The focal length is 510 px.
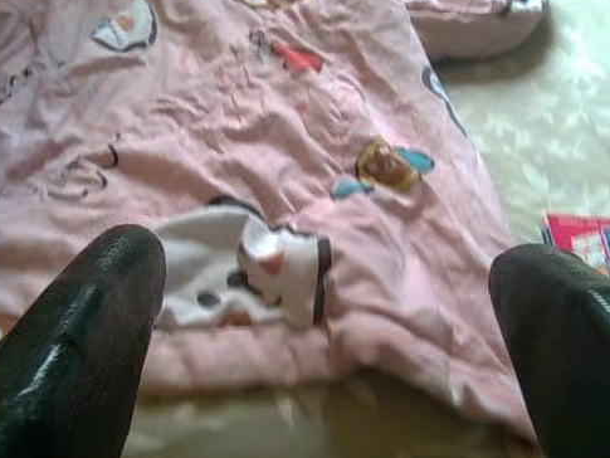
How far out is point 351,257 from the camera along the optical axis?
392 millimetres

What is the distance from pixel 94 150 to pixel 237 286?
0.215 metres

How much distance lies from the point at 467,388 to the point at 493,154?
0.312 metres

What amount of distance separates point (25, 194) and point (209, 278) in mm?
205

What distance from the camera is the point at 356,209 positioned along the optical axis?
0.449 metres

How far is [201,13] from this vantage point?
731 millimetres

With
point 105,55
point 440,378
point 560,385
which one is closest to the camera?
point 560,385

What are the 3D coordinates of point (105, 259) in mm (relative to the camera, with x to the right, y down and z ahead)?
(-33, 5, 83)

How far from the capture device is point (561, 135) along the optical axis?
0.598 m

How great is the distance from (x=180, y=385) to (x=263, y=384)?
0.062 metres

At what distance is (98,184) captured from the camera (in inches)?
18.94

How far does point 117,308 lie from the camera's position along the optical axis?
76mm

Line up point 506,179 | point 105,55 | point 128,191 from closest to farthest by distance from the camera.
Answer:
1. point 128,191
2. point 506,179
3. point 105,55

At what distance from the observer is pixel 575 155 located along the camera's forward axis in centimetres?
57.4

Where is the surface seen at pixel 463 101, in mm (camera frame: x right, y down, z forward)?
(199, -160, 640)

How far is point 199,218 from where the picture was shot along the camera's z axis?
444mm

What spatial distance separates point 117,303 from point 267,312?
1.103 ft

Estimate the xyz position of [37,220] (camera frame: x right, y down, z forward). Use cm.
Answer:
(-23.0, -0.7, 42.8)

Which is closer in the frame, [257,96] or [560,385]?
[560,385]

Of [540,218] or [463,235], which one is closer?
[463,235]

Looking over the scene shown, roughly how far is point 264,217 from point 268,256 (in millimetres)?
65

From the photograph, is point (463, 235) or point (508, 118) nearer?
point (463, 235)

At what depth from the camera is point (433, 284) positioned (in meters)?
0.427
